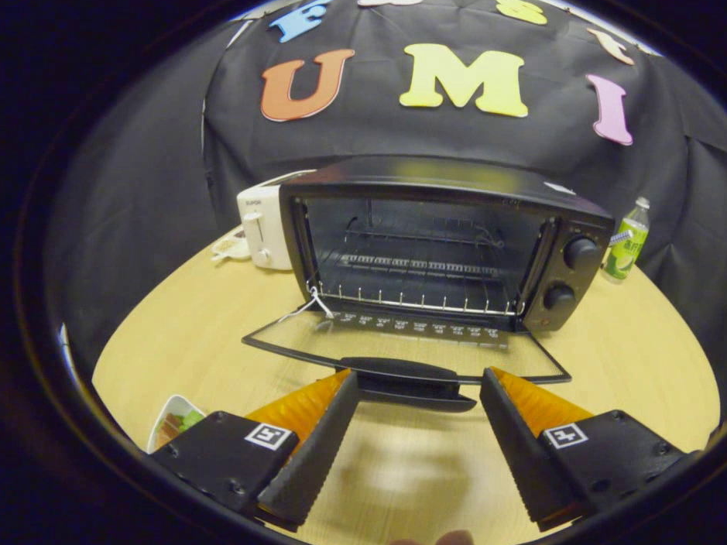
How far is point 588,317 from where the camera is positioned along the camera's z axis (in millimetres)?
249

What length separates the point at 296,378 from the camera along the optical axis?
9.71 inches

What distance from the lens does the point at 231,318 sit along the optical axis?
1.123ft

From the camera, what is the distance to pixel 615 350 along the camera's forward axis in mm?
182

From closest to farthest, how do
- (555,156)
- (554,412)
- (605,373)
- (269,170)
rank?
(554,412) < (605,373) < (555,156) < (269,170)

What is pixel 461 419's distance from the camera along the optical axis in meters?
0.181

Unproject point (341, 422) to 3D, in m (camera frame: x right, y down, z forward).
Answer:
(-0.017, 0.087, 0.106)

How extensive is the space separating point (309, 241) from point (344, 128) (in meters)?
0.503

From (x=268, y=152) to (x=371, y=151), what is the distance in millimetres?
326

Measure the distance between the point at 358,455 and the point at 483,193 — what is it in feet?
0.933

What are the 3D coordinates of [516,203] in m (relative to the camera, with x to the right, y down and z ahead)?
(0.123, -0.068, 0.171)

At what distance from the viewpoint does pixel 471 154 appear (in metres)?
0.525

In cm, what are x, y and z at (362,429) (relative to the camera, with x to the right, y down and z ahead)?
(-1.1, 16.7, 19.0)

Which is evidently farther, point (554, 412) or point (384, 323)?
point (384, 323)

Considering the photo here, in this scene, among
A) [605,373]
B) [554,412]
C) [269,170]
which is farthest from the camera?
[269,170]

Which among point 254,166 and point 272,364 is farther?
point 254,166

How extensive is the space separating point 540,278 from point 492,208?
10.0 centimetres

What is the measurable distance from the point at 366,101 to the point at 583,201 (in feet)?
2.000

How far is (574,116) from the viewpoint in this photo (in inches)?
13.99

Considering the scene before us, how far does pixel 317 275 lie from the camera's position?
296 mm

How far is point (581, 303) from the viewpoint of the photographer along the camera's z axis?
276mm

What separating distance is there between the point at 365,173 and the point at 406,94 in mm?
494
